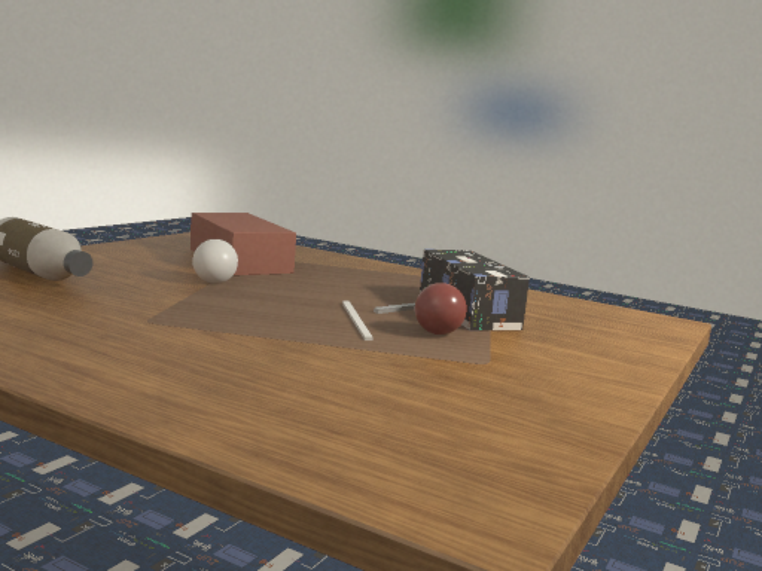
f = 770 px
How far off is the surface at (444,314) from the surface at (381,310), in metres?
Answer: around 0.119 metres
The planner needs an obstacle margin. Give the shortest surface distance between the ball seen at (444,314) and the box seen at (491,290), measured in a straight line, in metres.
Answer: around 0.015 metres
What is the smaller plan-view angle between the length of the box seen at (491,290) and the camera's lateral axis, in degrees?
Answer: around 71°
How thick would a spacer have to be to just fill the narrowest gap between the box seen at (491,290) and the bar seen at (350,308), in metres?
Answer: around 0.108 metres
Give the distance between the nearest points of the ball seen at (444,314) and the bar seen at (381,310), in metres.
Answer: around 0.067 metres
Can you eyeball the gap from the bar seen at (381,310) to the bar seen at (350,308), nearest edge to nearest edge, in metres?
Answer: around 0.025 metres
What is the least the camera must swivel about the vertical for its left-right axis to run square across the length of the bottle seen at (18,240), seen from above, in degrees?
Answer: around 52°
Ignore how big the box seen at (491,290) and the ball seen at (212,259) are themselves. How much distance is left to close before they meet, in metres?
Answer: around 0.239 metres
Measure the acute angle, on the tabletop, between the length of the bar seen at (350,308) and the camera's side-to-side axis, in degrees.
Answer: around 78°
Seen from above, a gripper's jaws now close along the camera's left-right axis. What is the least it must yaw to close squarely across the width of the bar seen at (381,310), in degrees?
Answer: around 50°
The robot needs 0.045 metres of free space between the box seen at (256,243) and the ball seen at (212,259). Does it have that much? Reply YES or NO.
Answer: NO
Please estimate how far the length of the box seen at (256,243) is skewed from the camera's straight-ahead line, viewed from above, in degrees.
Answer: around 32°
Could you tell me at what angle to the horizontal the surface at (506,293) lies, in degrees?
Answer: around 90°
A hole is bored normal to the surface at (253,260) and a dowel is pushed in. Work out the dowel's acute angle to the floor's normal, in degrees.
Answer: around 90°
